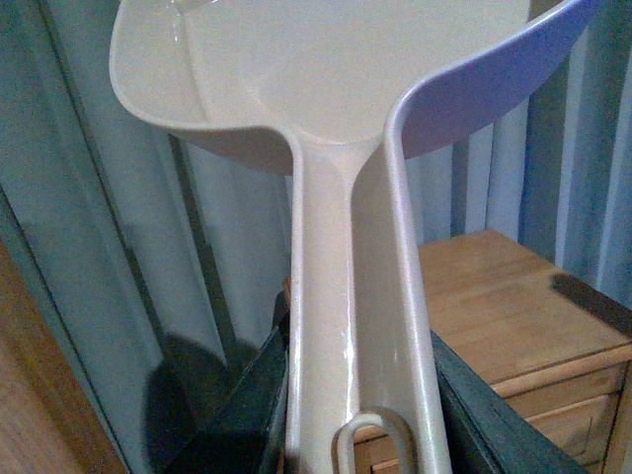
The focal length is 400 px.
How far is the surface at <571, 314> from where the picture was taken?
A) 66.5 inches
B) 46.9 inches
C) 23.2 inches
D) 33.0 inches
-> C)
How far would I have to move to get from the beige dustpan located at <336, 89> to the surface at <393, 335> in a straight line?
A) 5.7 inches
B) 2.9 inches
-> A)
How far from the camera would you say the beige dustpan located at <336, 89> is?
A) 7.4 inches
B) 4.5 inches
-> A)
Find the depth of the surface at <58, 72>.
A) 11.8 inches
B) 2.8 inches
C) 5.7 inches
D) 24.2 inches
-> D)
How far is the surface at <393, 335> from me, looking through this camera?
A) 6.2 inches
B) 3.1 inches
-> B)
Could you estimate how far the surface at <86, 159> is from the camera?
A) 26.1 inches
B) 47.0 inches
C) 14.5 inches
-> A)
The surface at <213, 314> vs the surface at <134, 229>: is the first one nearer the camera?
A) Yes
B) No
-> B)
